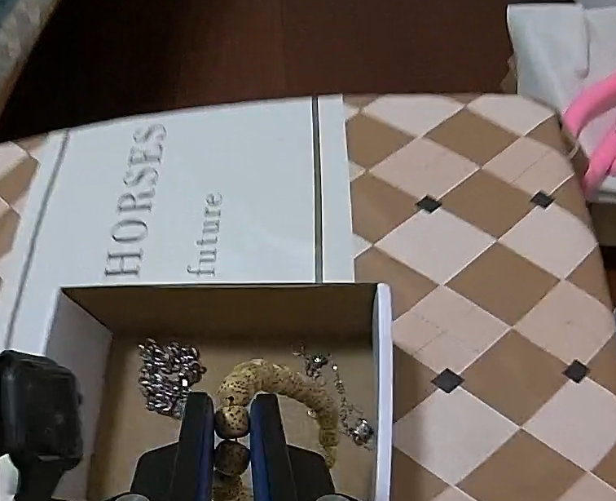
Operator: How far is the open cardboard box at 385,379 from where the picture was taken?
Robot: 21.1 cm
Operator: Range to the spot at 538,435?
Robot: 25.4 cm
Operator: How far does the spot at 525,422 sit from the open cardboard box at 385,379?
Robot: 11.3 cm
